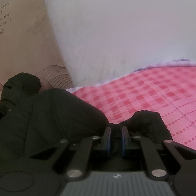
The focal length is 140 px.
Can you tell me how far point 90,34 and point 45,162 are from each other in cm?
30.3

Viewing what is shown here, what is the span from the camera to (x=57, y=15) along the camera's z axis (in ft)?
0.94

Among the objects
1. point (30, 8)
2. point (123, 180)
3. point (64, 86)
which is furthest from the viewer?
point (64, 86)

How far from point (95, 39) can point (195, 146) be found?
29.2 cm

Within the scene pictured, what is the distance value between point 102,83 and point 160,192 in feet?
1.05

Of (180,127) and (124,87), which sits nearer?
(180,127)

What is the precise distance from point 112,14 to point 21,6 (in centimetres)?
21.9

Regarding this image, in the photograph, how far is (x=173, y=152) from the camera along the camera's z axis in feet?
0.22

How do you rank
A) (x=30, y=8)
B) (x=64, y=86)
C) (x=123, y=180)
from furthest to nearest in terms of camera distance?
(x=64, y=86)
(x=30, y=8)
(x=123, y=180)

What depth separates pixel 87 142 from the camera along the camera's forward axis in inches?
3.48

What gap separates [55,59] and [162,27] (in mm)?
267

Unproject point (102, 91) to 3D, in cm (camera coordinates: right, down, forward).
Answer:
(0.9, -1.4, 32.3)

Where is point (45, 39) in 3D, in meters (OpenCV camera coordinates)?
(-0.127, -0.135, 0.301)

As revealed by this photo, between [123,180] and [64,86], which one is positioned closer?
[123,180]

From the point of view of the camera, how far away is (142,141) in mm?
85

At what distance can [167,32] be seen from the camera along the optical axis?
297 mm

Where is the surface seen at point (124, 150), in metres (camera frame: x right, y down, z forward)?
(0.017, 0.034, 0.087)

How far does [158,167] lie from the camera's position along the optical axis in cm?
5.7

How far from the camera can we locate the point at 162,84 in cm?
26.7

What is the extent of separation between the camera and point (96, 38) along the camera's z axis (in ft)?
1.03

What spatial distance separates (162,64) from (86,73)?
193 mm

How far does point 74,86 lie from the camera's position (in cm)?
37.5
